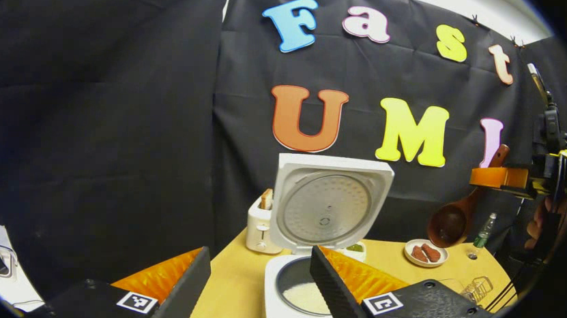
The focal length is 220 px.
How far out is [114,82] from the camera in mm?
493

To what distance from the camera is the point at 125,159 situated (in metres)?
0.58

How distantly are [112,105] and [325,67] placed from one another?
0.81 m

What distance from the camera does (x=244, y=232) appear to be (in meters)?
0.74

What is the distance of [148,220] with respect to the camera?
687mm

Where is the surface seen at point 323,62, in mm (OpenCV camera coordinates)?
(171, -457, 817)

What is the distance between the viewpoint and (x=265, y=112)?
2.876ft

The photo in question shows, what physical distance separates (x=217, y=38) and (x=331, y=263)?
101.4cm

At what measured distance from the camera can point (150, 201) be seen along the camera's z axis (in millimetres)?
689

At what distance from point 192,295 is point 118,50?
2.527 feet

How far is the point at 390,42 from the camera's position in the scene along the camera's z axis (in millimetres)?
737

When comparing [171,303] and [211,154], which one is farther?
[211,154]

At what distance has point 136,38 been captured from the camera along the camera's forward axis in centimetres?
49.7

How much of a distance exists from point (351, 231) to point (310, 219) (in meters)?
0.10

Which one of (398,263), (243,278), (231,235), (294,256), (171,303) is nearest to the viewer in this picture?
(171,303)

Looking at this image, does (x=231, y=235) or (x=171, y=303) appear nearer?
(x=171, y=303)

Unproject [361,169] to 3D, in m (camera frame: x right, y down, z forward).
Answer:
(0.136, 0.020, 0.359)

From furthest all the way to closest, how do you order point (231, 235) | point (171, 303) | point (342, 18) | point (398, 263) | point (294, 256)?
point (231, 235) → point (342, 18) → point (398, 263) → point (294, 256) → point (171, 303)

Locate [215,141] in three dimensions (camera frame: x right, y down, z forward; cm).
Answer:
(-29.6, -8.4, 91.2)

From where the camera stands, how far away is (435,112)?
0.74 meters

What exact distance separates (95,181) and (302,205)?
0.64m

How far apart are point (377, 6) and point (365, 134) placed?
721 millimetres

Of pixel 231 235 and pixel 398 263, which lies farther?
pixel 231 235
